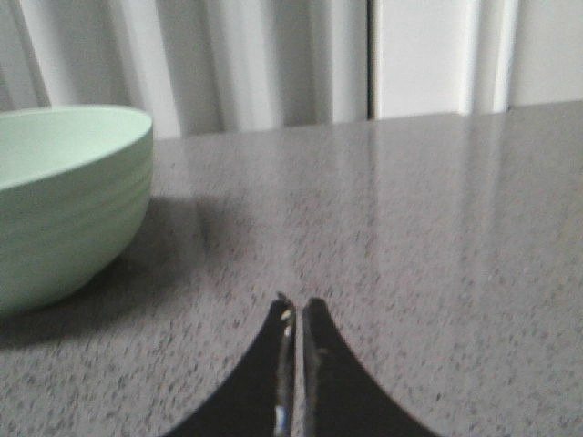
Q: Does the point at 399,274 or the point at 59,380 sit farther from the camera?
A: point at 399,274
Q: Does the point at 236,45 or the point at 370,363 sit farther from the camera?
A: point at 236,45
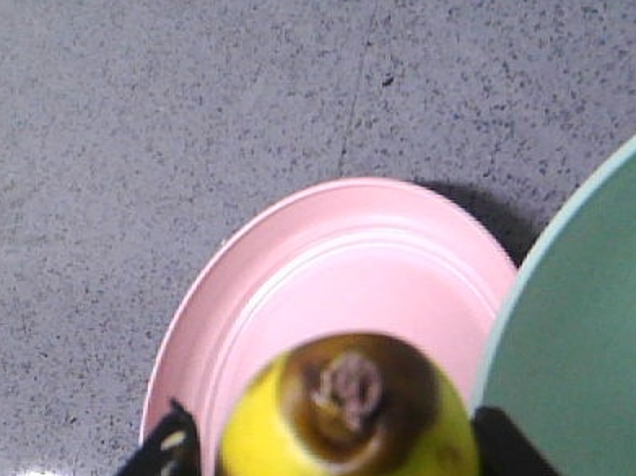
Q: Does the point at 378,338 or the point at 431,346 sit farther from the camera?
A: point at 431,346
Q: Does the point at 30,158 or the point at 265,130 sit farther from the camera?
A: point at 30,158
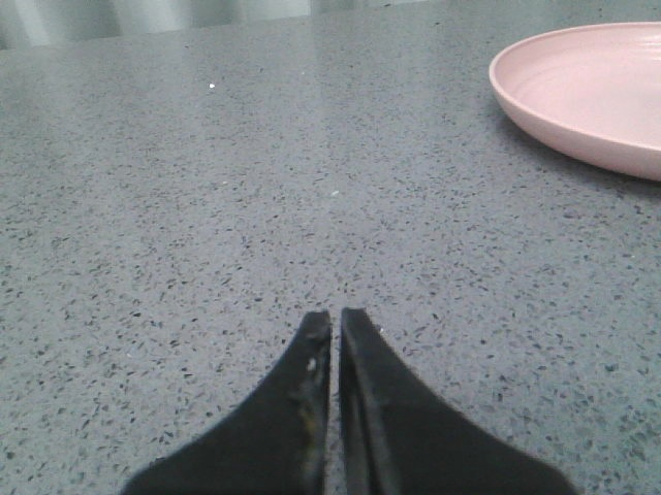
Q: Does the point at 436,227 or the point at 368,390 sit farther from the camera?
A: point at 436,227
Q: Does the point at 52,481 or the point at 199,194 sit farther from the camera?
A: point at 199,194
